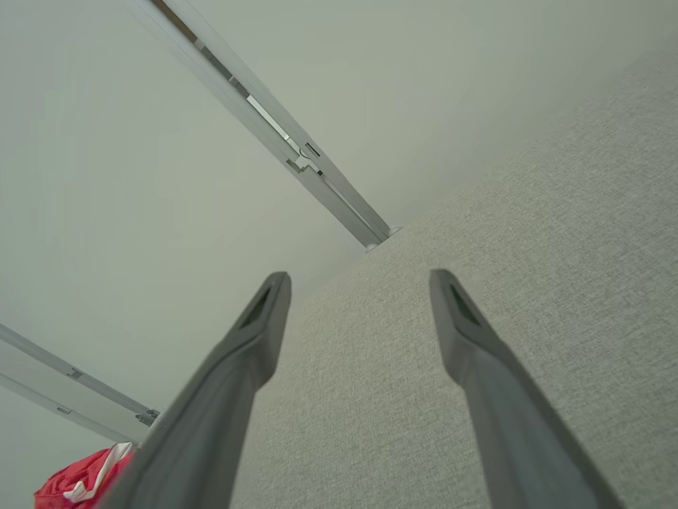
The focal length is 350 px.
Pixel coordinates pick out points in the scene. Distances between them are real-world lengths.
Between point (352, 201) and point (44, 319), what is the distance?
0.947m

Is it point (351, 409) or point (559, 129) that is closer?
point (351, 409)

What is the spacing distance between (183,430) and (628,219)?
28.0 cm

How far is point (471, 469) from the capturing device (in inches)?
7.63

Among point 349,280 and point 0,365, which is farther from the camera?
point 0,365

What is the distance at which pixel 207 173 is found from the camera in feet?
2.414

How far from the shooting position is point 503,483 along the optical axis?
6.0cm

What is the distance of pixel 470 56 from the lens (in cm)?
59.2

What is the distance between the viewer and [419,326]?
29.5 centimetres

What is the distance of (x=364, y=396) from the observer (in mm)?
286

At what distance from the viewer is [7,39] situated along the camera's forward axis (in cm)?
62.3

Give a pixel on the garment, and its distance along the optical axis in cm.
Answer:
(82, 483), 46.0 cm

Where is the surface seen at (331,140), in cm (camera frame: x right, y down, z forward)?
(-1.3, -22.4, 68.5)

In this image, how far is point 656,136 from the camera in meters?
0.256

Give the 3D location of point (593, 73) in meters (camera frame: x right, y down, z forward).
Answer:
(0.448, -0.318, 0.589)

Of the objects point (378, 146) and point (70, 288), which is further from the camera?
point (70, 288)

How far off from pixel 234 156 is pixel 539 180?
1.887ft

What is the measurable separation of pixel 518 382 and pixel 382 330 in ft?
0.860
